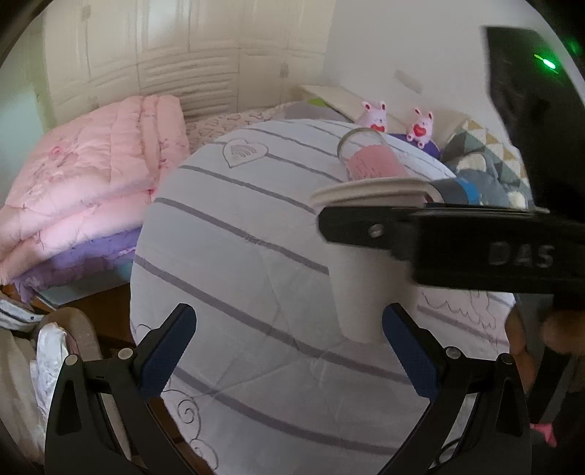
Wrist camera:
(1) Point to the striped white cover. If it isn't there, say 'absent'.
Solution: (238, 238)
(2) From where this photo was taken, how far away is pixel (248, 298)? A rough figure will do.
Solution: about 6 in
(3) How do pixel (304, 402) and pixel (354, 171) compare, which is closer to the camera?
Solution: pixel (304, 402)
